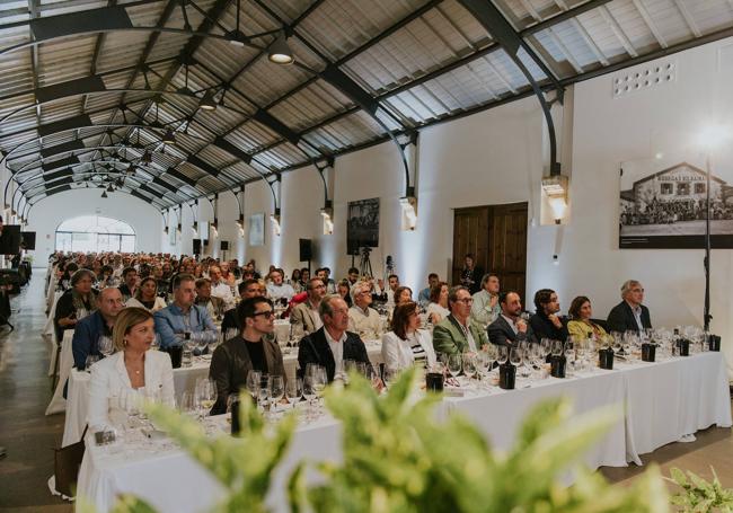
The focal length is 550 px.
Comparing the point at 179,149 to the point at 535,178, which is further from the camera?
the point at 179,149

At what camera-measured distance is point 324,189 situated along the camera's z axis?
54.0ft

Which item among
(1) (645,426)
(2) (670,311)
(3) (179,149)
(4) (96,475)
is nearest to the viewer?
(4) (96,475)

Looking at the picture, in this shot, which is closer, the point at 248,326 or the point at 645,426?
the point at 248,326

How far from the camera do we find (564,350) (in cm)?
460

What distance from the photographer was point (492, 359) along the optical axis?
161 inches

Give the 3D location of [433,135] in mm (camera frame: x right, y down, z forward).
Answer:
(1451, -2609, 11805)

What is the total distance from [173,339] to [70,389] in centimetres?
101

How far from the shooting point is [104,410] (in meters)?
2.90

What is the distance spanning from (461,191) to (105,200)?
31.7 meters

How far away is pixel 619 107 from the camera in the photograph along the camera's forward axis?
26.4 feet

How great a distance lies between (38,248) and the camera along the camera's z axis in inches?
1340

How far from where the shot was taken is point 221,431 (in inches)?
103

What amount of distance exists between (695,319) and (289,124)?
1159 centimetres

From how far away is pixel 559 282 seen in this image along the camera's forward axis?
889cm

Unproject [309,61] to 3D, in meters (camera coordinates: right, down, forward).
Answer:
(-1.23, -4.22, 11.80)

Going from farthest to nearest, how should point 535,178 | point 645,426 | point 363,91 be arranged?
1. point 363,91
2. point 535,178
3. point 645,426

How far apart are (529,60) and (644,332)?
5.21 metres

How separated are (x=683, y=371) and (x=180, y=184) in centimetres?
2859

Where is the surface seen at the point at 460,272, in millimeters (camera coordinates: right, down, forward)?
(1932, 324, 11203)

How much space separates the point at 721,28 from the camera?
6750mm

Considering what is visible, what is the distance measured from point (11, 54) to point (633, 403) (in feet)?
36.7

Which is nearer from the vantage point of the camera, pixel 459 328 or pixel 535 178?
pixel 459 328
